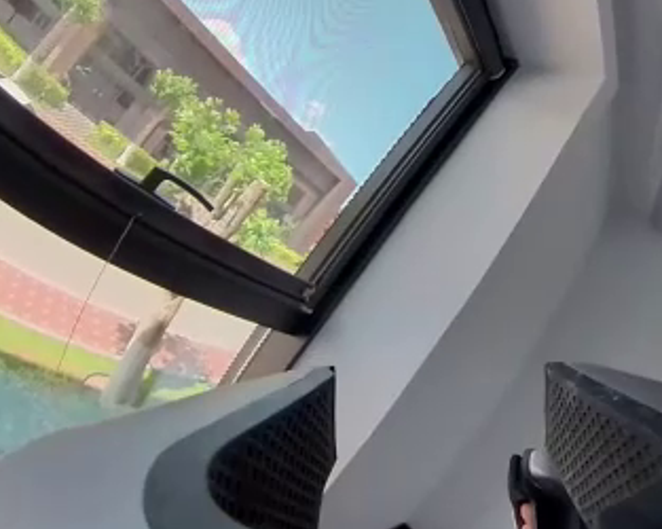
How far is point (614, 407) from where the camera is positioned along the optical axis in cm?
6.3

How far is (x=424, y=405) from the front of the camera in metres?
0.652

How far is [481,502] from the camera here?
3.609 feet

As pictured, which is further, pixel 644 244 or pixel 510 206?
pixel 644 244

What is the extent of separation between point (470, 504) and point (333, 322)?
1.118m

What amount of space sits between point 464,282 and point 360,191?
329mm

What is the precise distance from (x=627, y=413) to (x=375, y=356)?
57.2 centimetres

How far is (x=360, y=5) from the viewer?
1.656ft

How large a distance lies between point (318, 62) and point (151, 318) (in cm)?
60.2

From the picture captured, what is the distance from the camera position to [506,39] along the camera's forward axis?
0.541 meters

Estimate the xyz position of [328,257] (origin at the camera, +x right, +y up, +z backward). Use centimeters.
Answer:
(-0.5, 1.6, -72.8)

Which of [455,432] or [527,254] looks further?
[455,432]

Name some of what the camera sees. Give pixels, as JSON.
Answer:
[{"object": "thin cord", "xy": [98, 278]}]

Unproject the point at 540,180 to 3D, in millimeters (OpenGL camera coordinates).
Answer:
(395, 157, -507)

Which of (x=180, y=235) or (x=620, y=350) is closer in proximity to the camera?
(x=180, y=235)

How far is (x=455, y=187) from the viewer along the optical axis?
643 millimetres

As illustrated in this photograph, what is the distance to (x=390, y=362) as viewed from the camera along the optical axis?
588 millimetres

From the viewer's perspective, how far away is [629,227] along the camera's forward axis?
3.326 feet
